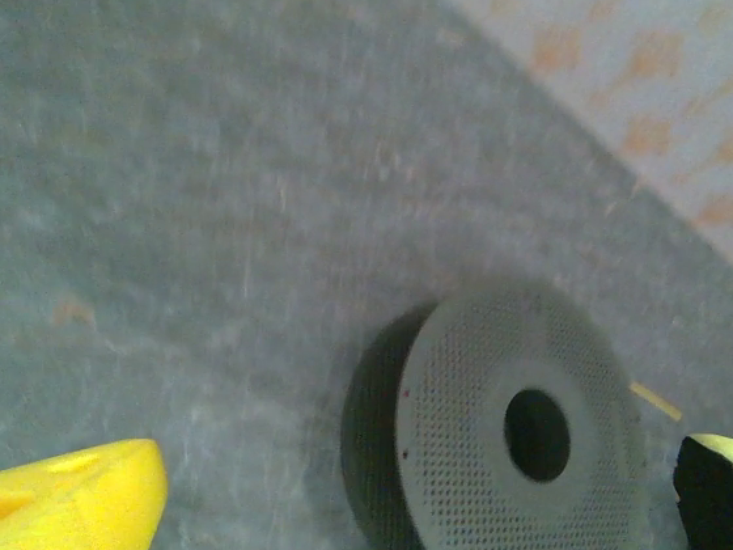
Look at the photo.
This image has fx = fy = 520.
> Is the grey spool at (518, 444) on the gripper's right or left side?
Going by the photo, right.
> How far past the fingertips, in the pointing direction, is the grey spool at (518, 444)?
Approx. 7.2 in.
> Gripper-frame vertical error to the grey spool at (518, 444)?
Go 6.8 in down.
